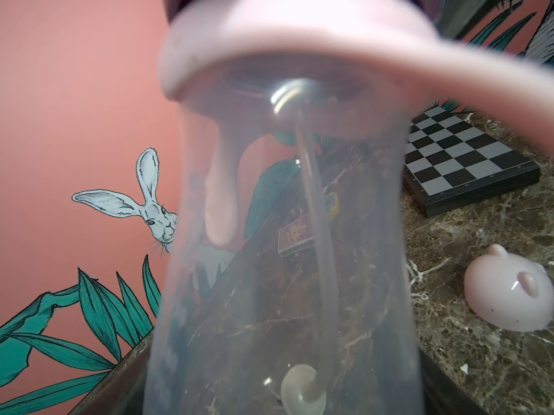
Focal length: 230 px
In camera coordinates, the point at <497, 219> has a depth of 31.9 cm.
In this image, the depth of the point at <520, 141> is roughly 39.0 cm.
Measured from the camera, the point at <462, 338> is 25.1 cm away.
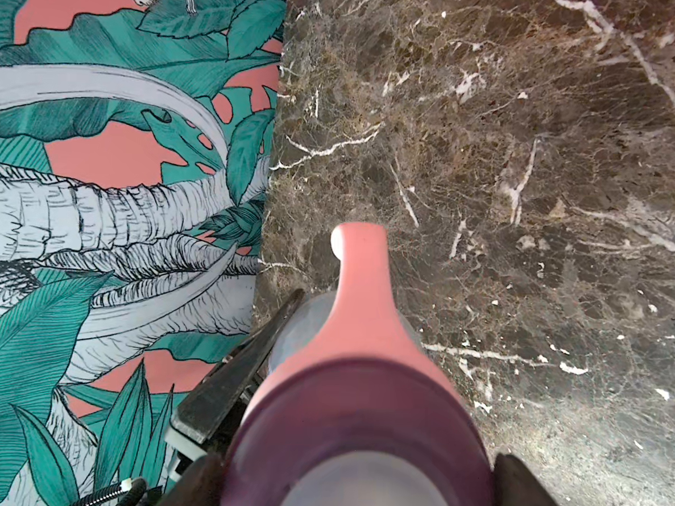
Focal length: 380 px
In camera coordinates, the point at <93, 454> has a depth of 67.3 cm.
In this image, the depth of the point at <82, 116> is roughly 56.4 cm.
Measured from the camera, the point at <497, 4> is 35.1 cm away.
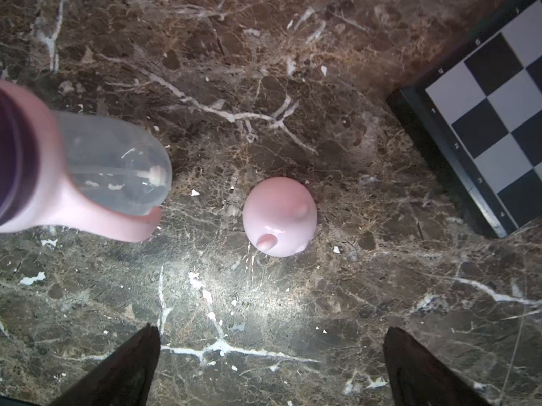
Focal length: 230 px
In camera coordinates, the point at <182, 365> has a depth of 23.7 cm.
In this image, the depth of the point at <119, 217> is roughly 12.7 cm.
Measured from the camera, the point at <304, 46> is 21.5 cm away.
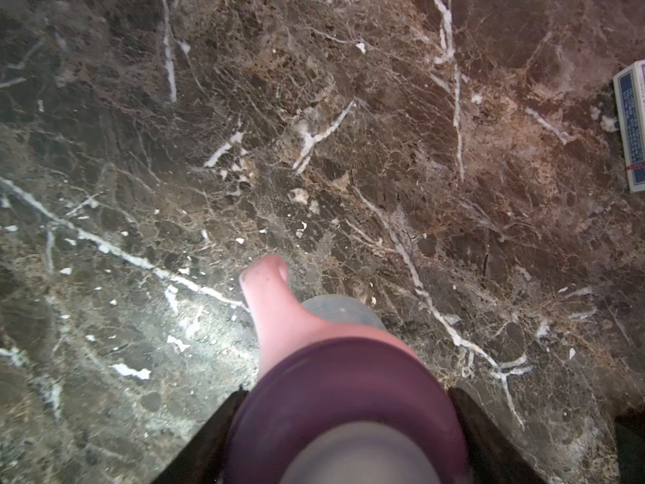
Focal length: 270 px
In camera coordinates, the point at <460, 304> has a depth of 21.4 cm.
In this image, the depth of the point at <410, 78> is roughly 21.7 cm.
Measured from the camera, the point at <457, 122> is 21.4 cm away.
